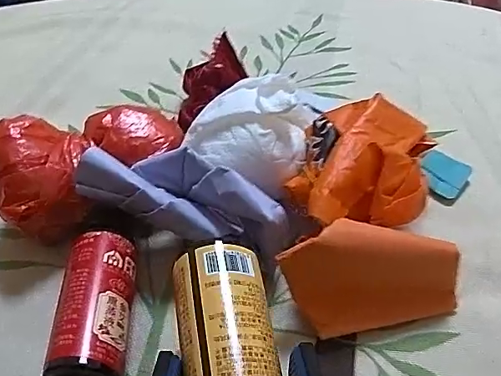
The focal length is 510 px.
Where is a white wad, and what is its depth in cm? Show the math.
Pixel: (257, 130)
Endpoints: (212, 100), (307, 151)
Size in the image = √((307 − 212)² + (151 − 100)²) = 108 px
Actual size ≈ 3.8 cm
Depth = focal length × actual size / size in the image = 510 × 3.8 / 108 = 17.9 cm
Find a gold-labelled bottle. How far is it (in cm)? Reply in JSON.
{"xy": [232, 348], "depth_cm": 11.1}
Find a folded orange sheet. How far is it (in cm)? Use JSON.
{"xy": [374, 281], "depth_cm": 14.8}
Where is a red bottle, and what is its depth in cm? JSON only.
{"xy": [94, 318], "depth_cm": 14.0}
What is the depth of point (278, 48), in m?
0.292
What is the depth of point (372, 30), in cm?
30.6
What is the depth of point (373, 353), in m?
0.150
